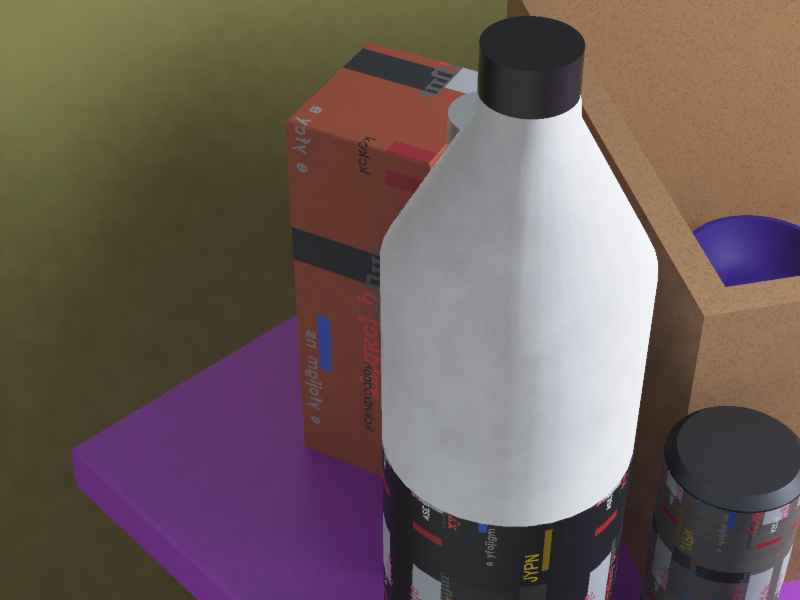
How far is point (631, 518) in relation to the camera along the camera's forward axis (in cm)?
67.4

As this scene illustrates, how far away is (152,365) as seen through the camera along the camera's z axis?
1020mm

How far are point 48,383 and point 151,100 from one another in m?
0.196

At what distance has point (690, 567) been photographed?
1.834 ft

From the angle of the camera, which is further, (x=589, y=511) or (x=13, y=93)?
(x=13, y=93)

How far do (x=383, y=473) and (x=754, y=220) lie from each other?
1.217 feet

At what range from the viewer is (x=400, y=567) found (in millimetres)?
539

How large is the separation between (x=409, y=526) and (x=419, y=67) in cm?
21.5

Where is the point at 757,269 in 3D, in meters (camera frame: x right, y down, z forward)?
(0.196, -0.017, 0.826)

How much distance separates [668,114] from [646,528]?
250 millimetres

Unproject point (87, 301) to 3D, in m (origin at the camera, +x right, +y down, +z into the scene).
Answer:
(-0.197, 0.001, 0.947)

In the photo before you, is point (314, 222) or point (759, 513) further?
point (314, 222)

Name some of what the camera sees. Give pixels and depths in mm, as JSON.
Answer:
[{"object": "bottle", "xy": [513, 343], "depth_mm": 442}]

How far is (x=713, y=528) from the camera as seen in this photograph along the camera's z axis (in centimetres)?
54.0

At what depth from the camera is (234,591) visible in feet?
2.190

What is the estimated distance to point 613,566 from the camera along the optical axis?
54.5 centimetres

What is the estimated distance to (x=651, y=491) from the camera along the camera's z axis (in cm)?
64.0

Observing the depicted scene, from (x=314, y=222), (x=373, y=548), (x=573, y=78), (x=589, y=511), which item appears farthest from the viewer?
(x=373, y=548)
